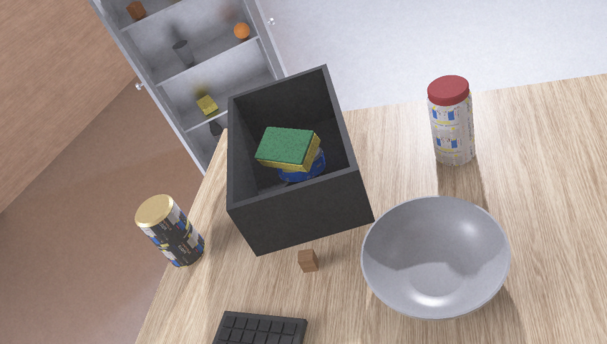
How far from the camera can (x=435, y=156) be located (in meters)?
0.76

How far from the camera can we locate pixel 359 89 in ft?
7.89

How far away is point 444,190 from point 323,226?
0.20m

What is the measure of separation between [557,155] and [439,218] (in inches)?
8.56

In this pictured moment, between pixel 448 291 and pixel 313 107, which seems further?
pixel 313 107

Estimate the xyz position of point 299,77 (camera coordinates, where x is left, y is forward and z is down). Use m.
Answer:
(0.007, 0.855, -0.177)

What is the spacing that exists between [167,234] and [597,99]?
2.392 feet

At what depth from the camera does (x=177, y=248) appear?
73.1cm

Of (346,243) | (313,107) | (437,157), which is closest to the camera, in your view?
(346,243)

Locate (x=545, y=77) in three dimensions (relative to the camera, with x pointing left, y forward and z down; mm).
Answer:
(-1085, 2036, -423)

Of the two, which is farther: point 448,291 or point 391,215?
point 391,215

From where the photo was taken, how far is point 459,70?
2258mm

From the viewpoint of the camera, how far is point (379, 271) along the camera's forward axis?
62.4cm

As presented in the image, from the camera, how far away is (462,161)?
727 millimetres

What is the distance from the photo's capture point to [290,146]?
0.73 m

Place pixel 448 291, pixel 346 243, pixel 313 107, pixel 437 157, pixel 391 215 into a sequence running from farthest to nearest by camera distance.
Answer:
1. pixel 313 107
2. pixel 437 157
3. pixel 346 243
4. pixel 391 215
5. pixel 448 291

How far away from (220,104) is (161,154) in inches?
23.25

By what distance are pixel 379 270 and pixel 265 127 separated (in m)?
0.42

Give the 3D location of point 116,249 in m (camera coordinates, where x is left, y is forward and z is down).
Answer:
(0.875, 2.120, 0.363)

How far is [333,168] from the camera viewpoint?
32.33 inches

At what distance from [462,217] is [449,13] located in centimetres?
233.5

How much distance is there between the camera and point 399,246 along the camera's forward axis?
0.65 meters

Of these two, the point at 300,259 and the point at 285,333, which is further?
the point at 300,259
